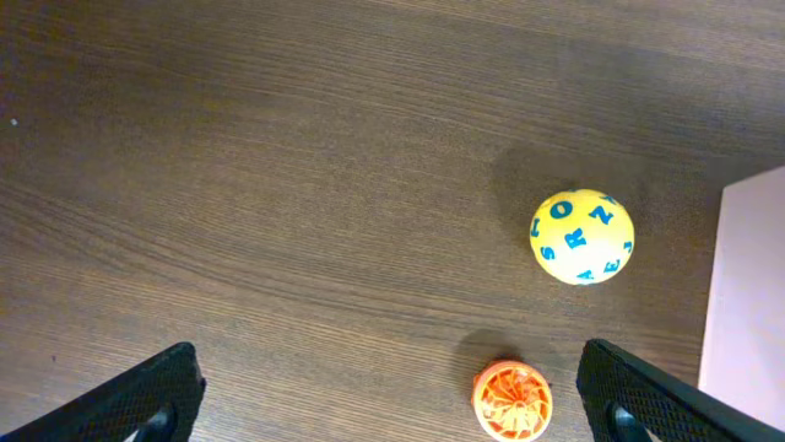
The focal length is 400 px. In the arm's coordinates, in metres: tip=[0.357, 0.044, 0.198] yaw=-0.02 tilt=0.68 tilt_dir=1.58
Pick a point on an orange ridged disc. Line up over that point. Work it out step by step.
Orange ridged disc: at (510, 397)
Going straight down, the gripper lands at: (397, 329)
Offset right in the image ≈ 0.076 m
Offset up in the image ≈ -0.042 m
Image right, in the arm's axes = (cos(yaw), sin(yaw)) = (cos(-0.02), sin(-0.02)) = (1.000, -0.020)
Image up, in the arm's axes = (-sin(yaw), cos(yaw)) = (0.020, 1.000)
Move = offset right · image right + offset up · image up = 0.076 · (1.000, -0.020) + (-0.042) · (0.020, 1.000) = (0.075, -0.044) m
Goal = tip + move = (0.357, 0.044) + (0.075, -0.044) = (0.432, 0.000) m
Length of the move = √(0.075² + (-0.044)²) = 0.087 m
Lined up before the move (within 0.02 m)? 0.087 ≥ 0.02, so no
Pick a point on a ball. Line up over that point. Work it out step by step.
Ball: at (582, 233)
Going straight down, the gripper lands at: (397, 329)
Offset right in the image ≈ 0.116 m
Offset up in the image ≈ 0.061 m
Image right, in the arm's axes = (cos(yaw), sin(yaw)) = (cos(-0.02), sin(-0.02)) = (1.000, -0.020)
Image up, in the arm's axes = (-sin(yaw), cos(yaw)) = (0.020, 1.000)
Move = offset right · image right + offset up · image up = 0.116 · (1.000, -0.020) + 0.061 · (0.020, 1.000) = (0.117, 0.059) m
Goal = tip + move = (0.357, 0.044) + (0.117, 0.059) = (0.474, 0.103) m
Length of the move = √(0.117² + 0.059²) = 0.131 m
Lined up before the move (within 0.02 m)? 0.131 ≥ 0.02, so no
